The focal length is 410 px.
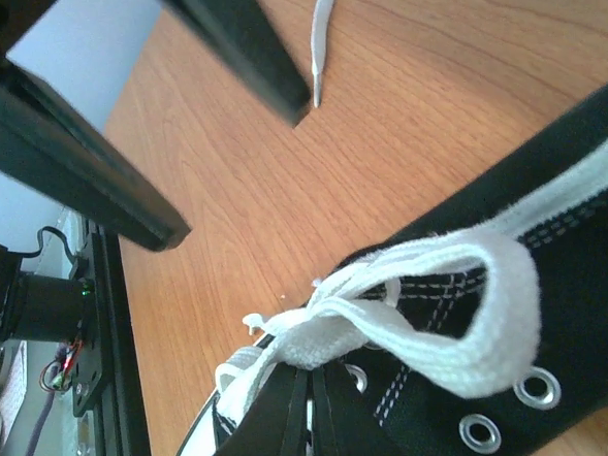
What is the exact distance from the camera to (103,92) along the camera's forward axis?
22.63 inches

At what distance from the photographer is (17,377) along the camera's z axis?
23.06 inches

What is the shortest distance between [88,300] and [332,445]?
1.280 ft

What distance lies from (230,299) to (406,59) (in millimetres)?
160

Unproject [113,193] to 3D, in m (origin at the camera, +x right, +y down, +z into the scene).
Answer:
(-0.034, -0.006, 0.072)

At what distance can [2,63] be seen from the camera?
9.4 centimetres

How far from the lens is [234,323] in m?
0.231

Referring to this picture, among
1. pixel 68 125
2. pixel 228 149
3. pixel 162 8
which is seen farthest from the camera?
pixel 162 8

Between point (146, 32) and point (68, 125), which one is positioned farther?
point (146, 32)

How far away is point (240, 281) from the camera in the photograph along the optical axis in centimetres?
23.8

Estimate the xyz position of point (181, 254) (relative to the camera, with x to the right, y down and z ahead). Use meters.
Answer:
(-0.091, 0.020, 0.300)

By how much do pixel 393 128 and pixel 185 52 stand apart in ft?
1.014

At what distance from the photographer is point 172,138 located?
0.371m

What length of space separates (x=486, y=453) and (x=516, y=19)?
0.148 m

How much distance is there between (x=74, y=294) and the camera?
0.382 meters

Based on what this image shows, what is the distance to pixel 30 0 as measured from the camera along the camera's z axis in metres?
0.102

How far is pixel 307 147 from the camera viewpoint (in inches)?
8.79

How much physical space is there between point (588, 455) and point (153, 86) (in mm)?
485

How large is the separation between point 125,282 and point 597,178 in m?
0.395

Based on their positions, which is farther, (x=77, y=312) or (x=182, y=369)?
(x=77, y=312)

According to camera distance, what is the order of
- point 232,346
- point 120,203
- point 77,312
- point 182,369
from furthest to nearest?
1. point 77,312
2. point 182,369
3. point 232,346
4. point 120,203

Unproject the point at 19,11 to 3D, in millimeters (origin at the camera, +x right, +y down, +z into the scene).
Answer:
(-72, -55, 102)

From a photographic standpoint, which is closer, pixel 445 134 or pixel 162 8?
pixel 445 134
